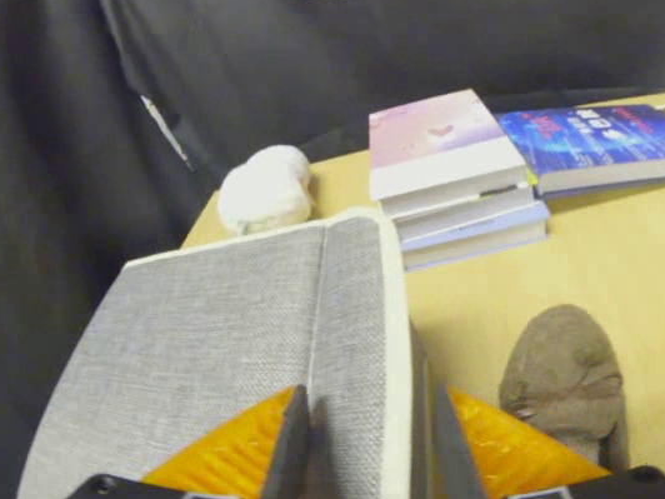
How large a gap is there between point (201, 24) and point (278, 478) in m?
0.863

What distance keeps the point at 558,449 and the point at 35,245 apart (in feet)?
2.169

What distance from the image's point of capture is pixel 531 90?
0.714 m

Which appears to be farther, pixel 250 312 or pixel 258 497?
pixel 250 312

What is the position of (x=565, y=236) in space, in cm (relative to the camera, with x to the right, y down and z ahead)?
(25.7, -1.5, 40.3)

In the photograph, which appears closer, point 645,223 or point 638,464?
point 638,464

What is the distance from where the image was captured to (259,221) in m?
0.543

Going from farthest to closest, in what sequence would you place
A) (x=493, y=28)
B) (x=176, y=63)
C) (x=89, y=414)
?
(x=176, y=63)
(x=493, y=28)
(x=89, y=414)

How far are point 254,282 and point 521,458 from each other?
174 mm

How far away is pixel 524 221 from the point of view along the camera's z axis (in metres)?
0.404

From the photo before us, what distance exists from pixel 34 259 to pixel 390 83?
0.740m

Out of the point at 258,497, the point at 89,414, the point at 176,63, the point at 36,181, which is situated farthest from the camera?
the point at 176,63

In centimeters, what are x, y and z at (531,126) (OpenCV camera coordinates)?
(26.0, -18.7, 47.3)

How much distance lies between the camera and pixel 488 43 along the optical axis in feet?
2.161

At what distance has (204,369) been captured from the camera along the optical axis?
0.622 feet

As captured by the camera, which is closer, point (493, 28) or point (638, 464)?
point (638, 464)

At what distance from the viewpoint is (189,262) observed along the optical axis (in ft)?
0.868

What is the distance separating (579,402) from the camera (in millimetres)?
226

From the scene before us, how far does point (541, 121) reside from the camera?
48.3cm

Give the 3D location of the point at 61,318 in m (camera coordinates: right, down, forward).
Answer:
(-0.427, 0.123, 0.532)

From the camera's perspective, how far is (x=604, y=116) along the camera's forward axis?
46.9 cm

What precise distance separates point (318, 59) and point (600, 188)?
0.595m

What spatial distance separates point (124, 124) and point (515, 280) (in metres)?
0.749
